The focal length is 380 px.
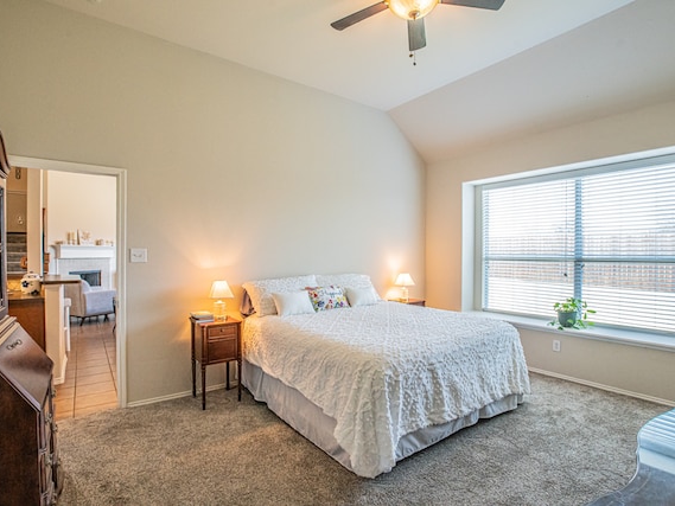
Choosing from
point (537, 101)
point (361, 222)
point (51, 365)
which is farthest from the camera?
point (361, 222)

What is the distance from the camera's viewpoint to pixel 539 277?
4425mm

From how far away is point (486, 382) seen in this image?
8.94 ft

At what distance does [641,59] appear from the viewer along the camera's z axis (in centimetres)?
295

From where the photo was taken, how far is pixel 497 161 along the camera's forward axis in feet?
14.7

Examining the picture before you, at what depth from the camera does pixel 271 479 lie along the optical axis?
218cm

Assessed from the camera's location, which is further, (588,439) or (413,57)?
(413,57)

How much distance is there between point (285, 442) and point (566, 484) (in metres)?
1.74

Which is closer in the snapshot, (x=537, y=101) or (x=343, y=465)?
(x=343, y=465)

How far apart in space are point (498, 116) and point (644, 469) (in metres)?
3.68

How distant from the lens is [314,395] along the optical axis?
244 centimetres

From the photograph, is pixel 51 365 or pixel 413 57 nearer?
pixel 51 365

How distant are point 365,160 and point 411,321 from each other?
2368 millimetres

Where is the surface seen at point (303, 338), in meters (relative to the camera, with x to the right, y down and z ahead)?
(-0.25, 0.63, 2.76)

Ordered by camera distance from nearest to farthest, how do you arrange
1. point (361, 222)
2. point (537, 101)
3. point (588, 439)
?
point (588, 439)
point (537, 101)
point (361, 222)

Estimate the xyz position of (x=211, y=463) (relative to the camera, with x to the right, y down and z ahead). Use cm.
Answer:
(-78, 131, 236)

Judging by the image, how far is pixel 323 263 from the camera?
4354 millimetres

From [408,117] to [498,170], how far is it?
131cm

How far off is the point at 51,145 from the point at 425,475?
11.5 feet

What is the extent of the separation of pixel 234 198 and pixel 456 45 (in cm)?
247

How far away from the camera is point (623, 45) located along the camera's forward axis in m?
2.92

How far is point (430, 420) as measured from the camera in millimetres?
2320

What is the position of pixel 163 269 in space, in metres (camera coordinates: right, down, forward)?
(-1.54, 0.15, 3.38)
